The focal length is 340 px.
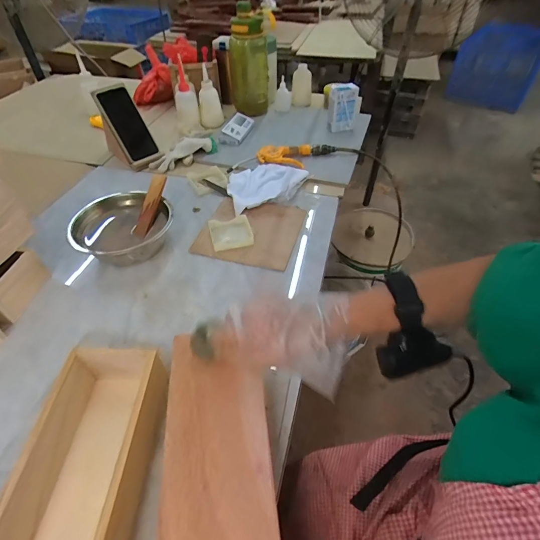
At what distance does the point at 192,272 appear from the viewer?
584 millimetres

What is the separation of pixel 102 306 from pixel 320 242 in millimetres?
384

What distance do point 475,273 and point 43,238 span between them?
77.1cm

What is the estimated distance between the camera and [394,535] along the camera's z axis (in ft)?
1.11

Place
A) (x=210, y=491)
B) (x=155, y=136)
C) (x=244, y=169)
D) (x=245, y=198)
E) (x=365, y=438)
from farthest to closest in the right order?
(x=365, y=438)
(x=155, y=136)
(x=244, y=169)
(x=245, y=198)
(x=210, y=491)

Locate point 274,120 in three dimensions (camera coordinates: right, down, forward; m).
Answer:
(0.013, -0.472, 1.062)

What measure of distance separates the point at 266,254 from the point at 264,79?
668 mm

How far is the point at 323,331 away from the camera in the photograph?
1.084ft

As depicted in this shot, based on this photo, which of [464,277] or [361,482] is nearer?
[464,277]

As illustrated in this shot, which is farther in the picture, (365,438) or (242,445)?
(365,438)

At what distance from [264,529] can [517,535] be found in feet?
0.59

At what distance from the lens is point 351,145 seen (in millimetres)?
1021

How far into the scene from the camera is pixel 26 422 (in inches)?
16.05

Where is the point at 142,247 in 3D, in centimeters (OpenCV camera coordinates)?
(-21.4, -3.8, 56.5)

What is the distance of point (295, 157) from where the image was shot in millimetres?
850

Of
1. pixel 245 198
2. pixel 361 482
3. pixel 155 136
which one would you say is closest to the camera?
pixel 361 482

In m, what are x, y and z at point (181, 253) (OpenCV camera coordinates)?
(-0.162, -0.031, 0.620)

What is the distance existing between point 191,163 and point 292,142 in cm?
39.1

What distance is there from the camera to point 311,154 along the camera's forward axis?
2.806 feet

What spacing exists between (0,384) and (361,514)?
47.5 cm

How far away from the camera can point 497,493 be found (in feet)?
0.66

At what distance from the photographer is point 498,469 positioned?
206 millimetres

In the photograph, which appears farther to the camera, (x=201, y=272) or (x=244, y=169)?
(x=244, y=169)
